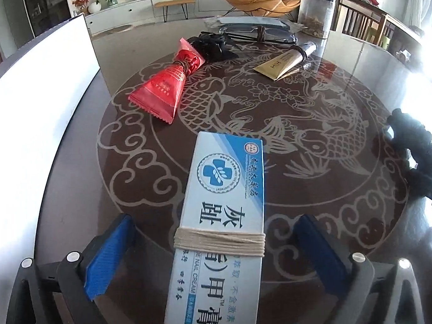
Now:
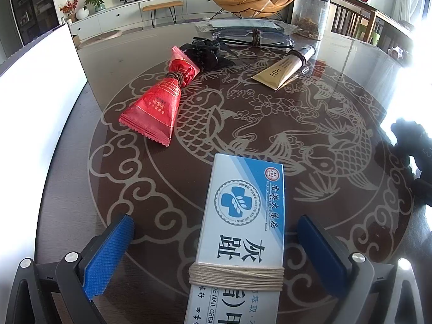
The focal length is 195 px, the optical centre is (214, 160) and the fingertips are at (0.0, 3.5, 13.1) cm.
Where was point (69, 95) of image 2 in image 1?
[82, 80]
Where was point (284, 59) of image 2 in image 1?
[285, 53]
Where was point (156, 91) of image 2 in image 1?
[162, 75]
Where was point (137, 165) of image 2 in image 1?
[141, 139]
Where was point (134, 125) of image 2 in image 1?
[141, 103]
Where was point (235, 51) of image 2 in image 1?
[240, 45]
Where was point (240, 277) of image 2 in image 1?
[222, 241]
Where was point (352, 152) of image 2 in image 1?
[346, 138]
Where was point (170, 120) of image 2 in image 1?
[174, 101]
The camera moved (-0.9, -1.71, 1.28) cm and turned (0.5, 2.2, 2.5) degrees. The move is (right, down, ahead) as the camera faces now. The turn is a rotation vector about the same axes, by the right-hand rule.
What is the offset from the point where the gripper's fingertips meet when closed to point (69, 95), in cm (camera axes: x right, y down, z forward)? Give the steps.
In image 1: (82, 80)
Lens distortion: too large to triangulate
Estimated depth ≈ 18.0 cm
Right of the camera ≈ -17.8 cm
Down from the camera ≈ -8.0 cm
From the fingertips = (right, down, depth) − fingertips = (-17.8, -8.0, 18.0) − (0.0, 3.5, 13.1) = (-17.8, -11.5, 4.9) cm
Is that point where the fingertips would close? no
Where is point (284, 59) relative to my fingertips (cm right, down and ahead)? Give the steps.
In image 1: (285, 53)
Lens distortion: large, but it mostly cancels out here
Without the rotation = (285, 53) rotated by (-0.5, -2.2, -2.5) degrees = (272, 54)
Disparity in x = 272 − 284 = -12 px
Pixels from centre = 272 − 214 = 58 px
Depth = (focal length × move right − pixels from centre × move ahead) ÷ disparity = (195 × (-0.9) − 58 × 1.28) ÷ (-12) = (-175.5 − 74.24) ÷ (-12) = -249.74 ÷ (-12) = 20.8 cm
Right of the camera ≈ 8.6 cm
Down from the camera ≈ -12.6 cm
From the fingertips = (right, down, depth) − fingertips = (8.6, -12.6, 20.8) − (0.0, 3.5, 13.1) = (8.6, -16.1, 7.7) cm
Is that point where the fingertips would close? no
